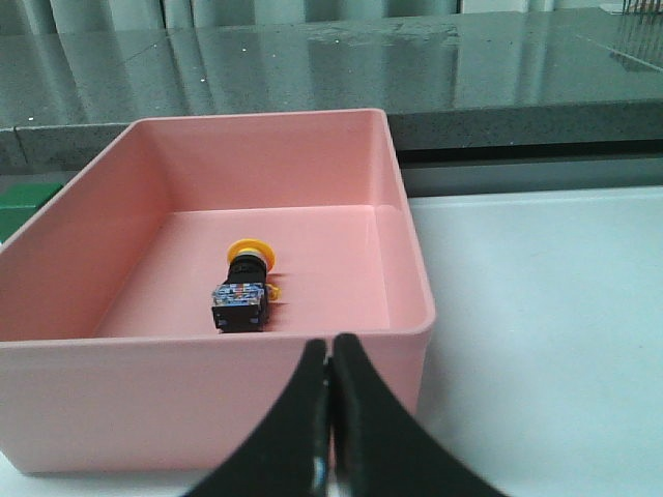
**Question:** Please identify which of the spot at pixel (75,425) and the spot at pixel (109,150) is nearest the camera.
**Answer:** spot at pixel (75,425)

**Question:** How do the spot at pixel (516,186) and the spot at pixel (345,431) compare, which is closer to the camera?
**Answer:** spot at pixel (345,431)

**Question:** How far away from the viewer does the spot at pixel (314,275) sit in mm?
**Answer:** 417

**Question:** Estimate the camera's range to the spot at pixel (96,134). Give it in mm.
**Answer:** 514

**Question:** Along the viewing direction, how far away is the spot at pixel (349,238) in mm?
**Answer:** 466

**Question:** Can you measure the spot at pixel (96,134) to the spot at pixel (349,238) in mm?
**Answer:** 278

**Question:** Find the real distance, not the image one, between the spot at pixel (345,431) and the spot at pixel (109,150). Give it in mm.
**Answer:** 393

